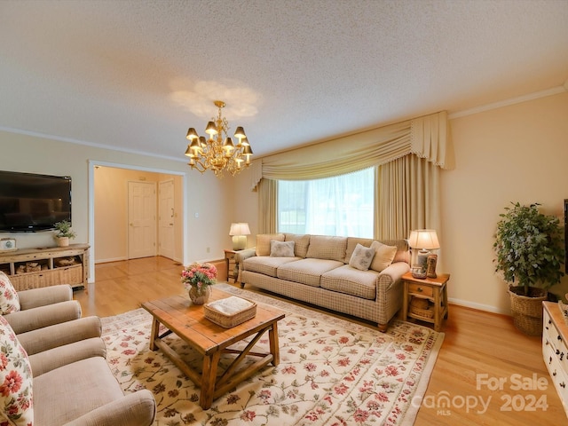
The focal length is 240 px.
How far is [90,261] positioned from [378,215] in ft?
15.9

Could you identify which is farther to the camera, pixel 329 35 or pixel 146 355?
pixel 146 355

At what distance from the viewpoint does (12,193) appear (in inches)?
139

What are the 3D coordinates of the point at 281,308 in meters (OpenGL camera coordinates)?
(-0.03, -1.23, -3.12)

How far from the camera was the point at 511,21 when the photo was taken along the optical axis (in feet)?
5.26

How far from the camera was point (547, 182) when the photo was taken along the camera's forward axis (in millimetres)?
2566

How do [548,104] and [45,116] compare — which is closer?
[548,104]

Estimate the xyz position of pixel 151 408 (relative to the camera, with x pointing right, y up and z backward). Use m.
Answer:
(-0.53, -0.78, -0.96)

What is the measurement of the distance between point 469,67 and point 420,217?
5.76 ft

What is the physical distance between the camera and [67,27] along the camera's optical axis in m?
1.62

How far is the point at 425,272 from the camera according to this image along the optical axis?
8.64ft

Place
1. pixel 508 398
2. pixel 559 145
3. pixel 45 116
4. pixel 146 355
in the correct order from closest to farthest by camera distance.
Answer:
pixel 508 398, pixel 146 355, pixel 559 145, pixel 45 116

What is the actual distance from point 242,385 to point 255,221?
13.4 ft

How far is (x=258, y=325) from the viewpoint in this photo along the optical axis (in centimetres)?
181

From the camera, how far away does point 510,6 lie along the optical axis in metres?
1.49

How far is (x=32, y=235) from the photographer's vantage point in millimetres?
3717

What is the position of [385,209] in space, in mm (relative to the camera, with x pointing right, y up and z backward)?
(1494, 46, -3568)

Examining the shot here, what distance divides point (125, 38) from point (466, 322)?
13.4 feet

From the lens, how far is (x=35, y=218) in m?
3.67

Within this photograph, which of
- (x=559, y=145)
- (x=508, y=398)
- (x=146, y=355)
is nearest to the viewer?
(x=508, y=398)

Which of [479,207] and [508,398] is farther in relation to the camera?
[479,207]

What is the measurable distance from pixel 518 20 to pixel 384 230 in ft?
8.18

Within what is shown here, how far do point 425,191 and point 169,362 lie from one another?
11.3 ft
